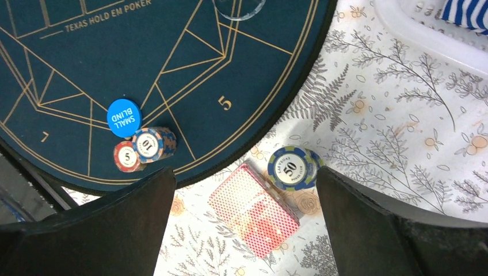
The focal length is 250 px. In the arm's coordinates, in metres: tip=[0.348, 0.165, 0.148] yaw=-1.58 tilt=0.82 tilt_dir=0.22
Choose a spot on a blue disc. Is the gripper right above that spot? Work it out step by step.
Blue disc: at (124, 115)
Going straight down, the gripper lands at: (276, 146)
Offset right in the image: about -0.193 m
Offset up in the image: about 0.037 m
Image right, in the arm's axes = (cos(yaw), sin(yaw)) = (cos(-1.58), sin(-1.58)) = (-0.009, -1.000)
Image up, in the arm's axes = (-sin(yaw), cos(yaw)) = (1.000, -0.009)
Move = offset right * image right + offset up * image up = -0.193 * (-0.009, -1.000) + 0.037 * (1.000, -0.009) = (0.039, 0.193) m
Target = tip + move = (0.348, 0.165) + (0.039, 0.193) = (0.387, 0.358) m
Length of the move = sqrt(0.039^2 + 0.193^2) = 0.197 m
Lined up (within 0.02 m)? 0.197 >= 0.02, so no
